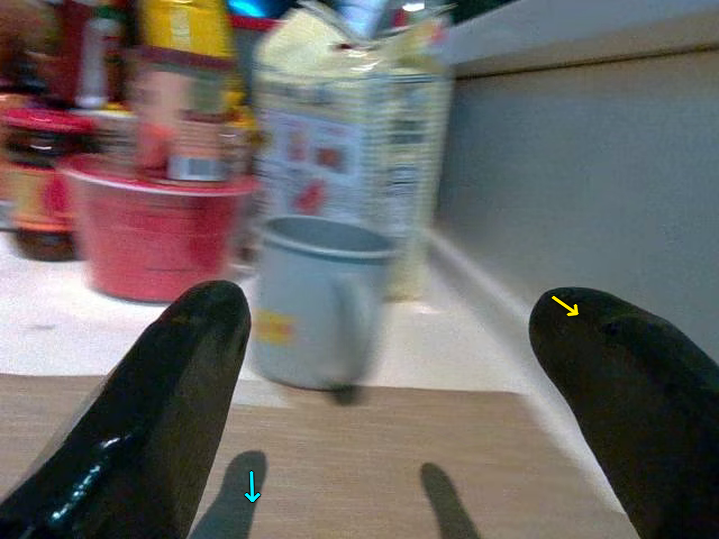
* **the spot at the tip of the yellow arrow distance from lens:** 8.7 centimeters
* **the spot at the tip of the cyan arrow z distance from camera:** 16.6 centimeters
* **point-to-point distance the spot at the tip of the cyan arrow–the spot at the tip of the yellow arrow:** 13.8 centimeters
